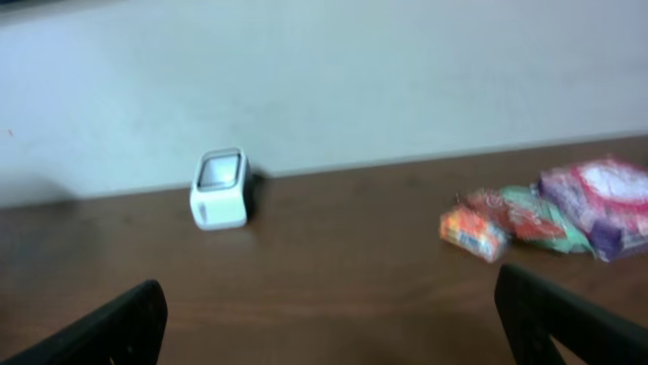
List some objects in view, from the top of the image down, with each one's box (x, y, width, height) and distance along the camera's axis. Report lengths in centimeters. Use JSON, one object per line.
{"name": "white cube device", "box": [190, 148, 61, 82], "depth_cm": 52.6}
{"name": "purple snack bag", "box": [539, 158, 109, 104], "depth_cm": 38.0}
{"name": "orange snack packet", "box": [439, 206, 69, 57], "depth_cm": 41.5}

